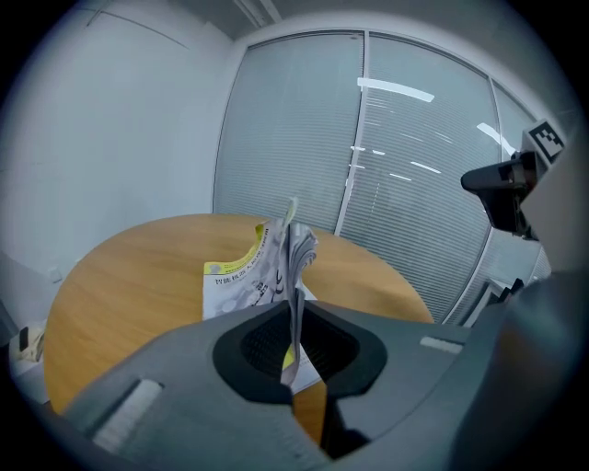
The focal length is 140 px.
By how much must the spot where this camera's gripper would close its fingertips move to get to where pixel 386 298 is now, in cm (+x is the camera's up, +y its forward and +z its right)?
(-9.5, 16.2, 21.0)

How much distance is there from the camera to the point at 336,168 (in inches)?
30.24

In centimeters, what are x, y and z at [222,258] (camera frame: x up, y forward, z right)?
(-5.7, 31.6, -17.4)

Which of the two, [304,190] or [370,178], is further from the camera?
[304,190]

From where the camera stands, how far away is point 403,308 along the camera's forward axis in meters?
0.242

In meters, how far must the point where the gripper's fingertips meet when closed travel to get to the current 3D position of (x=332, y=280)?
0.230

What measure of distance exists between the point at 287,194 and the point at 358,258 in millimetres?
626

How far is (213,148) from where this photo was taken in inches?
39.61

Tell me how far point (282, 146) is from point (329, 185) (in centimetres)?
41.3

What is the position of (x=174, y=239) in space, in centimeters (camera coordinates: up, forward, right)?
(-1.4, 34.5, -35.9)

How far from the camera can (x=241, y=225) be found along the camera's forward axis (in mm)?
578

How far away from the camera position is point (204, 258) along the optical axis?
0.975ft

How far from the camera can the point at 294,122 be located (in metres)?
0.776

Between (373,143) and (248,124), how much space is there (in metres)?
0.891

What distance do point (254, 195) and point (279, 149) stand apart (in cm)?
37.2

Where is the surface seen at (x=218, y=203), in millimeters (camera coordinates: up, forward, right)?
(277, 1131, -662)

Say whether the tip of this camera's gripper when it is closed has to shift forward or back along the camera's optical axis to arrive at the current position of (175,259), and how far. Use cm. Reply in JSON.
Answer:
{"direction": "forward", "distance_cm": 15.2}

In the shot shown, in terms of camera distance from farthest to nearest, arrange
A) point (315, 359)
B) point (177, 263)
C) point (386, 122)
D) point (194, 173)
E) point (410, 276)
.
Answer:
point (194, 173) > point (410, 276) > point (386, 122) > point (177, 263) > point (315, 359)

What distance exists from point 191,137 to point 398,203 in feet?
5.295

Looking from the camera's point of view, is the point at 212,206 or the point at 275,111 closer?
the point at 275,111

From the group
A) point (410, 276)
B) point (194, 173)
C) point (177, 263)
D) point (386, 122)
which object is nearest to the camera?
point (177, 263)

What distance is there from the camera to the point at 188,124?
0.812m

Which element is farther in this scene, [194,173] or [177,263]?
[194,173]

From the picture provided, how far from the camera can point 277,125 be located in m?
0.815

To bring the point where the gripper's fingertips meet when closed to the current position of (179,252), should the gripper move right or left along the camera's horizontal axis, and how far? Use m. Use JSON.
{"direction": "left", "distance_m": 0.295}

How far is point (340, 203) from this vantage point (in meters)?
0.806

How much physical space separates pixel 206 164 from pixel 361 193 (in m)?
1.256
